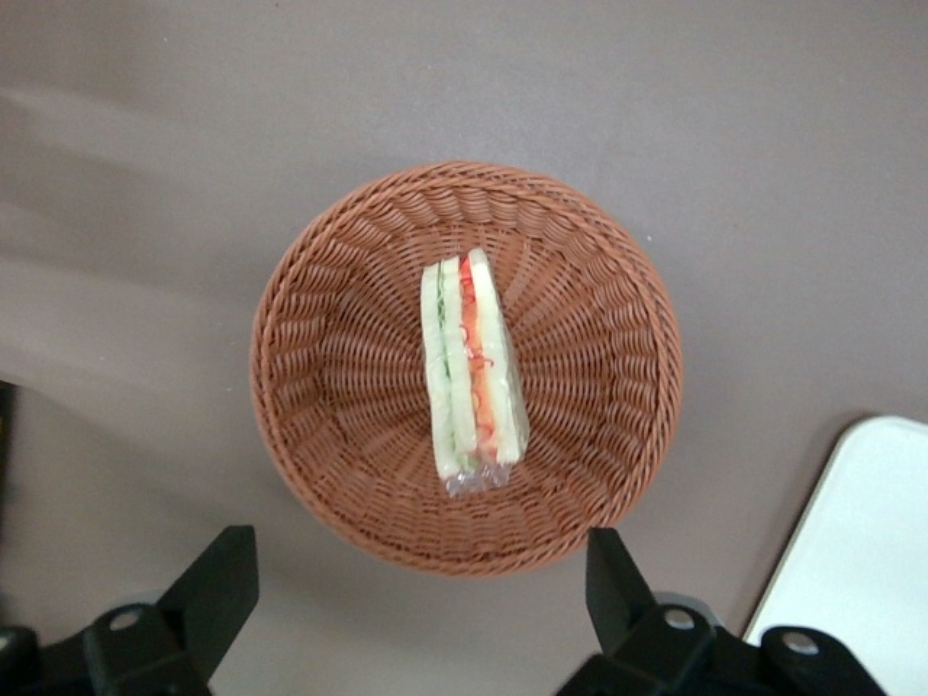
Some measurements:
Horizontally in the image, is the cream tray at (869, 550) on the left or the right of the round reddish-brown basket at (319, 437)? right
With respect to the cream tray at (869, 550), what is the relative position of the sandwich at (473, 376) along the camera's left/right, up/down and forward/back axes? left: 12.7 in / up: 5.7 in / back: 4.8 in
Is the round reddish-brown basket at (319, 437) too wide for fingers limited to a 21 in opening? no
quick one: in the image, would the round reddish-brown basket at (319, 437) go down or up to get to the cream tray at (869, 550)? down
